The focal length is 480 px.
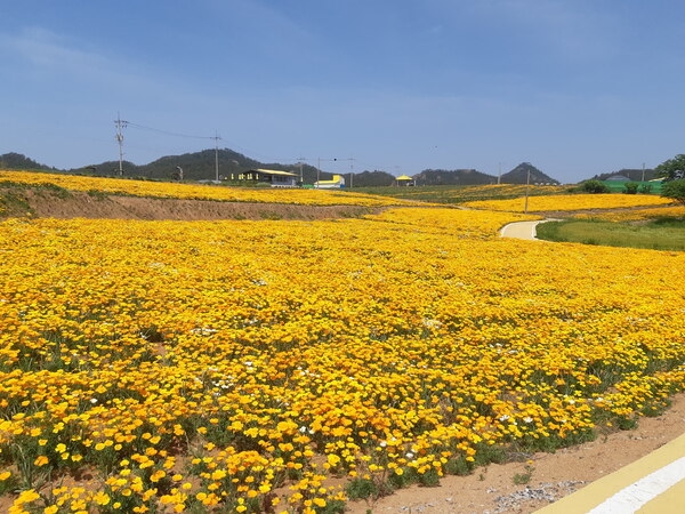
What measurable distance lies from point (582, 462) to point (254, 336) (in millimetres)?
5535

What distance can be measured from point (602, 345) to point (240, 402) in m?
7.58

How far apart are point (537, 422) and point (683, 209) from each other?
2929 inches

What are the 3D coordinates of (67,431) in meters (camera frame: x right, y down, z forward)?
(-3.04, 1.93, 5.27)

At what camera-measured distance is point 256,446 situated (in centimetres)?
565

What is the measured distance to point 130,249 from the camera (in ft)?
51.6

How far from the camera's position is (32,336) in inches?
296

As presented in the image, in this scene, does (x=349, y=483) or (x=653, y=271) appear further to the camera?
(x=653, y=271)

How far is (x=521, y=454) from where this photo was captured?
5879 mm

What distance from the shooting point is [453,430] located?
593 cm

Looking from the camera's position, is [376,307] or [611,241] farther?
[611,241]

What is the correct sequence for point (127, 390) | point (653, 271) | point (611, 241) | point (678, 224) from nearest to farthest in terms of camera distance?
1. point (127, 390)
2. point (653, 271)
3. point (611, 241)
4. point (678, 224)

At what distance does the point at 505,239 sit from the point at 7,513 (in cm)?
3257

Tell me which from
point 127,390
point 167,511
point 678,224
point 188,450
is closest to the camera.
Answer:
point 167,511

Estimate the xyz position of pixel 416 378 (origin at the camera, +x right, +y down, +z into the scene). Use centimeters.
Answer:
(116, 191, 746)

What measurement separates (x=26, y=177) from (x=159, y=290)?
34153mm

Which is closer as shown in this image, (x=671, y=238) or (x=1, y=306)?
(x=1, y=306)

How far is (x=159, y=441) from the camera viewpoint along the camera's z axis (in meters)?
5.29

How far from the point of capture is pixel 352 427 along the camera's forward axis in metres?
6.06

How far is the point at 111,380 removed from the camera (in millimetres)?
6414

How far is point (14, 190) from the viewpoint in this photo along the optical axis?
80.7ft

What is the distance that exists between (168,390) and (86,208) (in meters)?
26.2

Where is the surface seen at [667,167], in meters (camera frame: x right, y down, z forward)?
(49.72, -13.72, 72.81)
